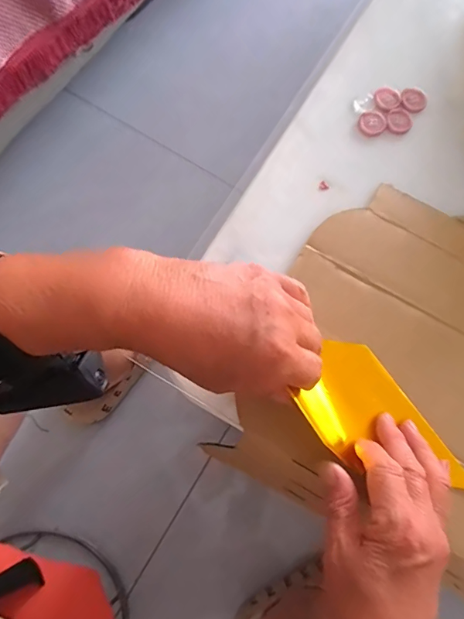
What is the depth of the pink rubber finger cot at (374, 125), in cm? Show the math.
Opposite edges: (357, 123), (387, 123)
Physical size: about 2.8 cm
Size in the image = 387 - 357 = 30 px
Focal length: about 440 px
Distance = focal length * physical size / size in the image = 440 * 2.8 / 30 = 41.1 cm
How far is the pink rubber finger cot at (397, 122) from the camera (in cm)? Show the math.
Opposite edges: (400, 106), (400, 135)
Physical size: about 2.6 cm
Size in the image = 135 - 106 = 29 px
Distance = focal length * physical size / size in the image = 440 * 2.6 / 29 = 39.4 cm
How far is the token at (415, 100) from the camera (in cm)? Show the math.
Opposite edges: (400, 100), (427, 100)
Physical size: about 2.5 cm
Size in the image = 427 - 400 = 27 px
Distance = focal length * physical size / size in the image = 440 * 2.5 / 27 = 40.7 cm
